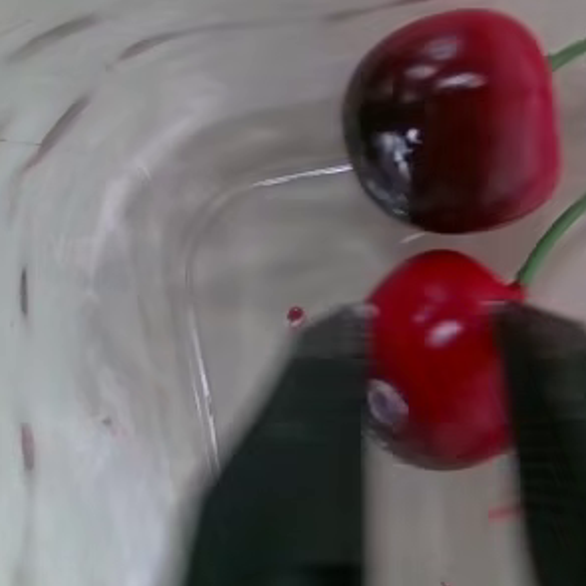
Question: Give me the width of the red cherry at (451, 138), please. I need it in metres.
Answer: ~0.029 metres

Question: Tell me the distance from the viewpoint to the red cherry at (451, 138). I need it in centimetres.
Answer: ~10.2 centimetres

